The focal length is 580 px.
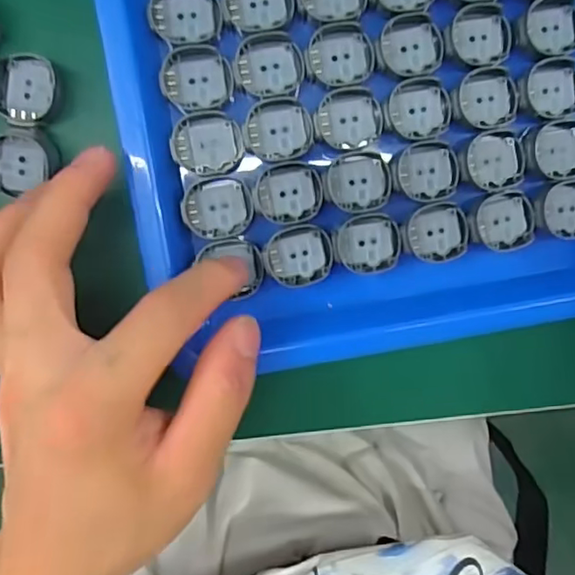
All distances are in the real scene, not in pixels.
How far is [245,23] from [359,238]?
0.101 metres

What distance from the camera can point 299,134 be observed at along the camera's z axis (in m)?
0.241

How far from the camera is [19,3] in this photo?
24.4 cm

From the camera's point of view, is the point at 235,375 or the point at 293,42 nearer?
the point at 235,375

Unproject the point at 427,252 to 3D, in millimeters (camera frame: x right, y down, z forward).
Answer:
(61, -15, 249)

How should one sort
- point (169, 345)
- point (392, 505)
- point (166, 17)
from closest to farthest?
1. point (169, 345)
2. point (166, 17)
3. point (392, 505)

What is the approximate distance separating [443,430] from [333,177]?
22.8 centimetres

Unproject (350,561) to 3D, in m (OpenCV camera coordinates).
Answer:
(0.029, 0.123, 0.275)

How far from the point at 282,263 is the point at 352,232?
1.28 inches

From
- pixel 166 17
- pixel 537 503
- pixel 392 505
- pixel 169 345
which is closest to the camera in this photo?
pixel 169 345

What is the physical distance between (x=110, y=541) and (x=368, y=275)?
0.136 m

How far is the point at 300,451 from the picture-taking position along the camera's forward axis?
0.379 meters

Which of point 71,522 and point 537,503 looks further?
point 537,503

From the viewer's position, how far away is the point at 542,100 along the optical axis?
0.241 meters

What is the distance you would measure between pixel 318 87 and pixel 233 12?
46mm

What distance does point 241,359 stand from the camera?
0.706ft

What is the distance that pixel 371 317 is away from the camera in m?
0.254

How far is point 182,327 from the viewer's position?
0.203 metres

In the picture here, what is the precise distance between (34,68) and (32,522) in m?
0.171

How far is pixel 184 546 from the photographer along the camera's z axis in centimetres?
34.4

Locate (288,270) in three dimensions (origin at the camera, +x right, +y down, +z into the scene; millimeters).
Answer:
(1, -8, 250)

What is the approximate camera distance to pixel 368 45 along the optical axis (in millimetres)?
235

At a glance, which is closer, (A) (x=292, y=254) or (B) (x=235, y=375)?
(B) (x=235, y=375)
